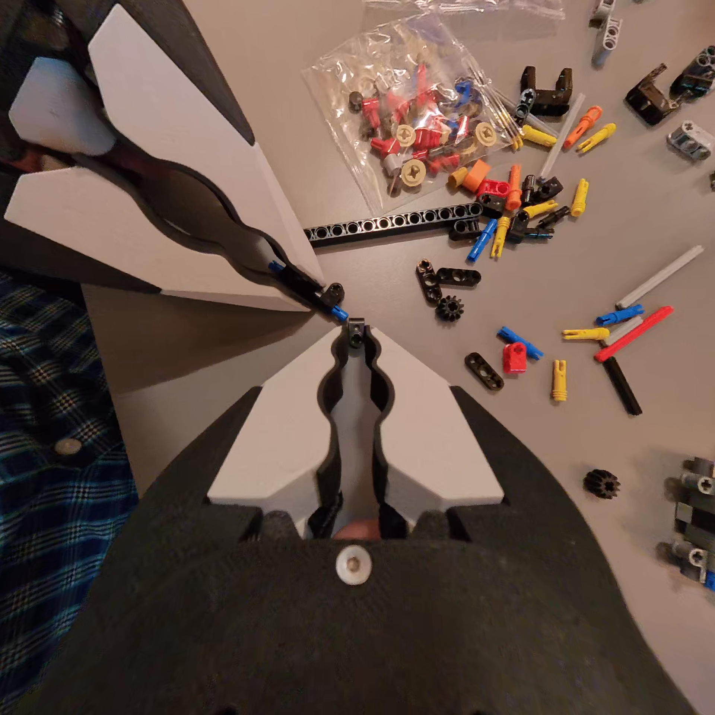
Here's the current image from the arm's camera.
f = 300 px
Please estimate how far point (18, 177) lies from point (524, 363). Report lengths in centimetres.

roughly 19.4cm

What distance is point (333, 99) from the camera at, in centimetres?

roughly 16.6cm

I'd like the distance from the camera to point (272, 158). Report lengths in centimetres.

roughly 16.3cm

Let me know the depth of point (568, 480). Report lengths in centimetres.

roughly 15.1cm

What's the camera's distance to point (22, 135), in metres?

roughly 0.091m

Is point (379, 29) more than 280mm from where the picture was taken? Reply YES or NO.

NO

